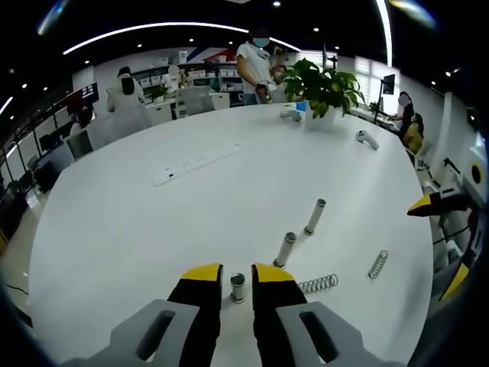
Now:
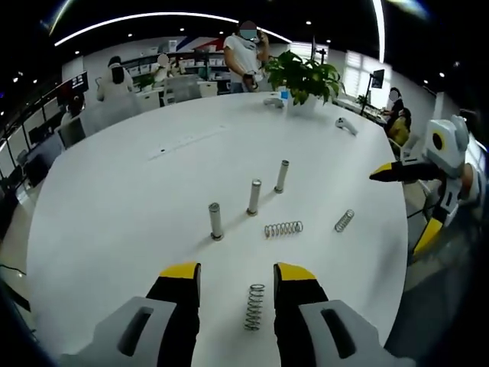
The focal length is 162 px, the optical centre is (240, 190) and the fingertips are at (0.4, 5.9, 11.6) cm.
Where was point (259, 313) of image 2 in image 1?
out of view
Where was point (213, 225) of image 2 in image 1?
[234, 291]
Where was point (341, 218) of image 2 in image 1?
[375, 262]
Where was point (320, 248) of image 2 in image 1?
[353, 301]
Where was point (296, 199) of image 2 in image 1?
[327, 238]
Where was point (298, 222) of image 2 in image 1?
[332, 275]
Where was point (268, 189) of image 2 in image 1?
[297, 229]
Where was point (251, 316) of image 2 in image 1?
out of view
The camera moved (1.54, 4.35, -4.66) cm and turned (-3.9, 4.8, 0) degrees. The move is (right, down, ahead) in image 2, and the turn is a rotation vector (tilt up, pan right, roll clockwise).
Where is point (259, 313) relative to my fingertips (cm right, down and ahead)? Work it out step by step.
Match in image 1: out of view, so can't triangulate
Estimated depth ~ 13.1 cm
Right of the camera ~ 1.9 cm
Down from the camera ~ 12.8 cm
Offset = (right, down, depth) - fingertips = (1.9, 12.8, 13.1) - (0.4, 5.9, 11.6) = (1.5, 6.9, 1.5) cm
Between the fingers? no
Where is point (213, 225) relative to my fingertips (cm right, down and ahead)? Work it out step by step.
Match in image 1: (234, 291)
Lens distortion: too large to triangulate
Estimated depth ~ 18.0 cm
Right of the camera = (x - centre x) * depth / focal length = (213 - 240) * 18.0 / 162 = -3.0 cm
Down from the camera = (y - centre y) * depth / focal length = (225 - 190) * 18.0 / 162 = 3.9 cm
Offset = (right, down, depth) - fingertips = (-3.0, 3.9, 18.0) - (0.4, 5.9, 11.6) = (-3.4, -2.0, 6.4) cm
Between the fingers? no
